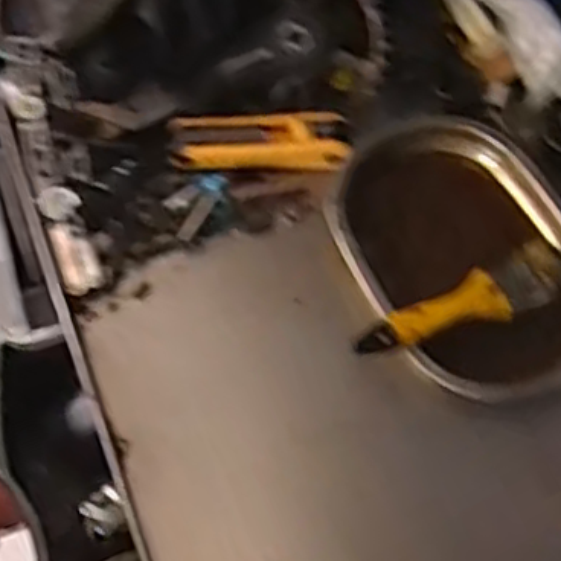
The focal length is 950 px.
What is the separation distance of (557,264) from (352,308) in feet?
0.502

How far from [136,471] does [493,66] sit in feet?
1.329

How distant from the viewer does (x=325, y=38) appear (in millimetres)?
708

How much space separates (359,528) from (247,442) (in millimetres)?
85

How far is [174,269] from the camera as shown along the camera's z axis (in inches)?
26.30

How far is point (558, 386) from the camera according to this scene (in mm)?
614

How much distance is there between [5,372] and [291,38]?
1.064ft

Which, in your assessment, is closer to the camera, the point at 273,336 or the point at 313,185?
the point at 273,336

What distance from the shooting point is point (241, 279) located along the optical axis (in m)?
0.656

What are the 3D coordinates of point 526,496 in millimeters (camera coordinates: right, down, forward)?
(151, 131, 582)

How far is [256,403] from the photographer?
0.605m

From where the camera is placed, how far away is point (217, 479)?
58.2 centimetres

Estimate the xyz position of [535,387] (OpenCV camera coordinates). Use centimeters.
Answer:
(16.5, 6.9, 61.1)

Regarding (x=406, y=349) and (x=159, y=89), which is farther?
(x=159, y=89)

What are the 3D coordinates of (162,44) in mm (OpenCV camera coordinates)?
(-85, -169, 673)

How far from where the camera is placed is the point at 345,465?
0.583m

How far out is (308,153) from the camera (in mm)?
689

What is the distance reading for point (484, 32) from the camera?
2.353ft

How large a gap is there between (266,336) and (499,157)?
21.0 centimetres

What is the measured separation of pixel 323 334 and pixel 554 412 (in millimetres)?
155

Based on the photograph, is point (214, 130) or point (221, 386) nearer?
point (221, 386)
